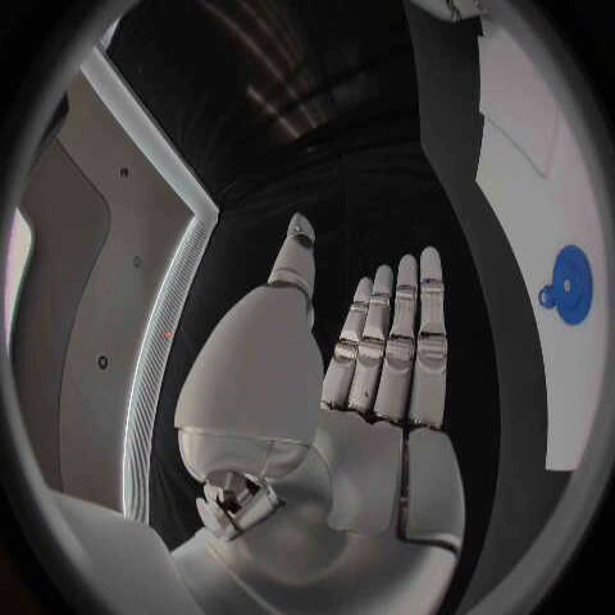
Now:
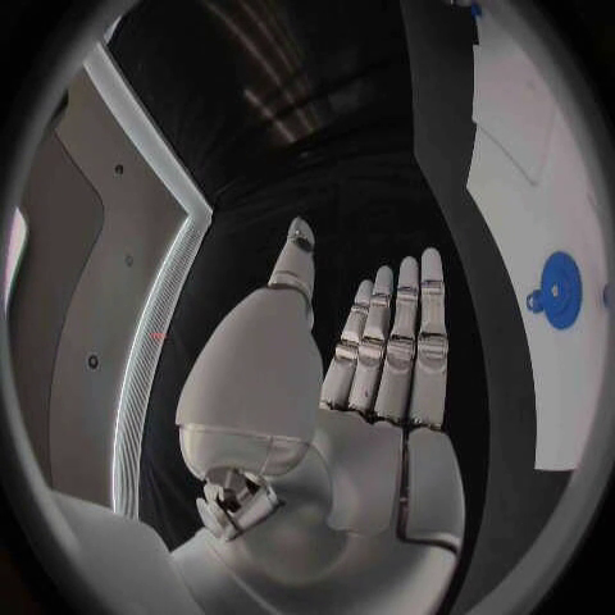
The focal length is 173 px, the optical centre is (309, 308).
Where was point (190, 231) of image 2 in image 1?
[196, 230]
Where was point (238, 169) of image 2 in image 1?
[244, 167]
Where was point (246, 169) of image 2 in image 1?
[251, 167]
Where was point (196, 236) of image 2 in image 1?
[203, 235]
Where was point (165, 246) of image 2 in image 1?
[173, 246]
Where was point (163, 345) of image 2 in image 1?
[172, 344]
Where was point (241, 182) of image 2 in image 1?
[247, 180]
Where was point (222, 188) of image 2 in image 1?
[228, 187]
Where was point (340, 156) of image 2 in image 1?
[345, 151]
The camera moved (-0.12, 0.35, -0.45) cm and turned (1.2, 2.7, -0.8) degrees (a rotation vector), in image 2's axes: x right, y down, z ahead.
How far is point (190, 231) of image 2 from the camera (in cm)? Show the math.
In image 1: (196, 230)
Lens distortion: too large to triangulate
Estimated depth ≈ 131.7 cm
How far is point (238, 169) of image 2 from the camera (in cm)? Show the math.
In image 1: (244, 167)
Lens distortion: too large to triangulate
Estimated depth ≈ 121.6 cm
